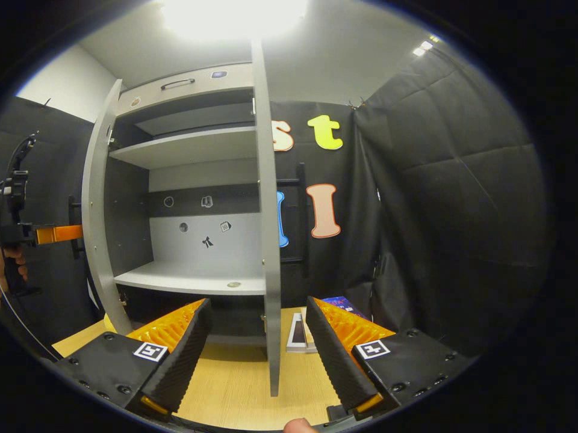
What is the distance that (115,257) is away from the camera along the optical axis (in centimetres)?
41.1

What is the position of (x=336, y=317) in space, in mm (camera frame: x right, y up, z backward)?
(35, -76, -111)

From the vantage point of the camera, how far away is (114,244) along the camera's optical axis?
41.3cm

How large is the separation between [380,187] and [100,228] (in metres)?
1.21

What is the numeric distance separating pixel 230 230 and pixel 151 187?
15.99 inches

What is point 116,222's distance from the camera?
43.5cm

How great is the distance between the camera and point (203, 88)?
1.318 feet

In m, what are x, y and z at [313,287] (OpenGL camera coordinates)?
(0.154, -0.457, -1.030)

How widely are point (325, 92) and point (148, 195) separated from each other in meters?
1.34

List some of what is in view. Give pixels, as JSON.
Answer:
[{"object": "wooden table", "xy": [233, 385]}]

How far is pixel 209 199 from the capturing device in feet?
2.19

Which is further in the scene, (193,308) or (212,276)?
(212,276)

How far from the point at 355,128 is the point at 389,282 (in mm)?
1047

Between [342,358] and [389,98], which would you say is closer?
[342,358]

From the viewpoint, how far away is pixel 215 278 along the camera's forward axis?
0.52 meters

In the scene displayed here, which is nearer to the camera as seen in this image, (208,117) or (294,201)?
(208,117)

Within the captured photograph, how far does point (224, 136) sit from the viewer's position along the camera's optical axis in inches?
17.84

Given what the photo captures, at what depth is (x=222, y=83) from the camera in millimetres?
408
